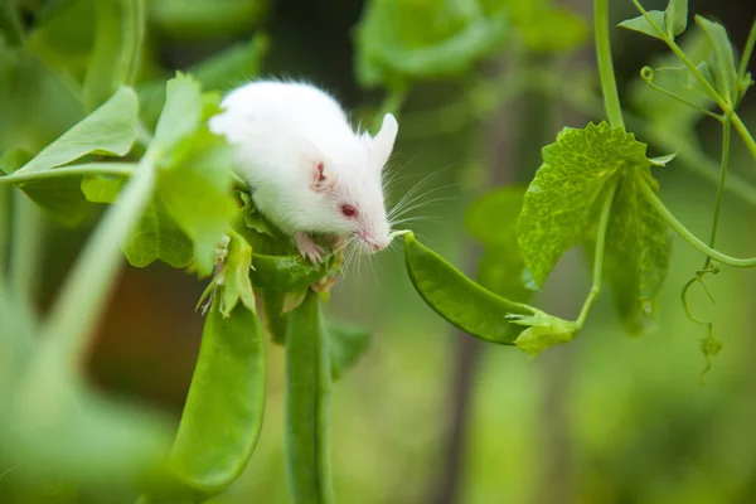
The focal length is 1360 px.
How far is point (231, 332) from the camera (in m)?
0.35
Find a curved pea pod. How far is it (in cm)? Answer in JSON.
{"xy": [223, 402], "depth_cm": 33.8}
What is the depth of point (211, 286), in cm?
35.6
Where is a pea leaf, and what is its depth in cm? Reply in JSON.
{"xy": [185, 184], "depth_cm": 30.3}
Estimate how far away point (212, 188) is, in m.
0.30
